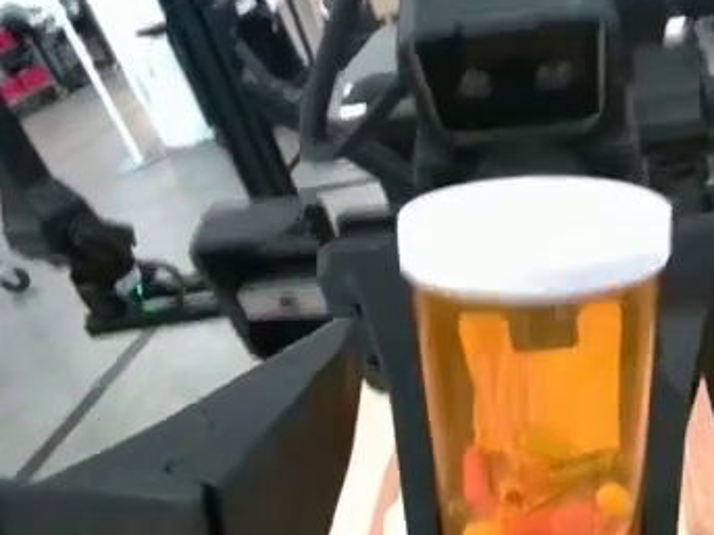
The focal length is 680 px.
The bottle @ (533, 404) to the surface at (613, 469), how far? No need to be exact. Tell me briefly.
Around 2 cm.
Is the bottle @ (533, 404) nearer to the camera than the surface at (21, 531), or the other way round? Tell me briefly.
The surface at (21, 531) is closer.
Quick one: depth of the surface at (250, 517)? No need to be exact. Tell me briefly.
Close to 7 cm.
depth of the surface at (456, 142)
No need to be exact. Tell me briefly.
17 cm.
